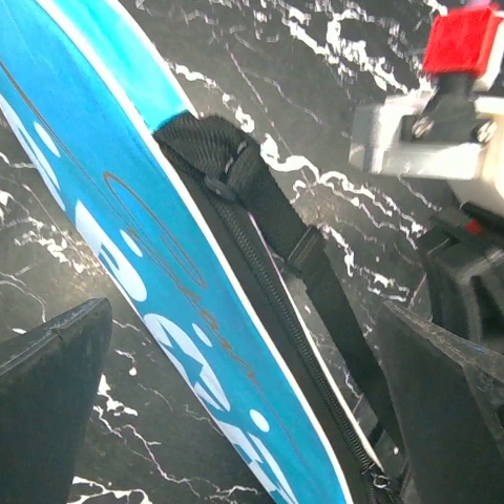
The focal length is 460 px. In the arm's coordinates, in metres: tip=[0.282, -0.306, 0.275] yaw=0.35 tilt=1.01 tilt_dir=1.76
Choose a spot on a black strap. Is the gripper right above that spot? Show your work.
Black strap: pixel (215, 147)
Spot straight below the gripper: (213, 309)
Offset right in the image ≈ -0.008 m
Offset up in the image ≈ 0.056 m
Image right, in the arm's axes = (cos(yaw), sin(yaw)) = (cos(0.35), sin(0.35)) = (0.939, 0.343)
Image up, in the arm's axes = (-sin(yaw), cos(yaw)) = (-0.343, 0.939)
Move = offset right × image right + offset up × image up = -0.008 × (0.939, 0.343) + 0.056 × (-0.343, 0.939) = (-0.027, 0.050) m
Target = tip + move = (0.282, -0.306) + (-0.027, 0.050) = (0.255, -0.256) m
Distance to move = √((-0.027)² + 0.050²) = 0.057 m
Lined up (within 0.02 m)? 0.057 ≥ 0.02, so no
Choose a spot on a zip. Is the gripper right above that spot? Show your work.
Zip: pixel (255, 261)
Spot straight below the gripper: (213, 309)
Offset right in the image ≈ 0.011 m
Offset up in the image ≈ 0.018 m
Image right, in the arm's axes = (cos(yaw), sin(yaw)) = (cos(0.35), sin(0.35)) = (0.939, 0.343)
Image up, in the arm's axes = (-sin(yaw), cos(yaw)) = (-0.343, 0.939)
Move = offset right × image right + offset up × image up = 0.011 × (0.939, 0.343) + 0.018 × (-0.343, 0.939) = (0.004, 0.021) m
Target = tip + move = (0.282, -0.306) + (0.004, 0.021) = (0.286, -0.285) m
Distance to move = √(0.004² + 0.021²) = 0.021 m
Lined up (within 0.02 m)? 0.021 ≥ 0.02, so no
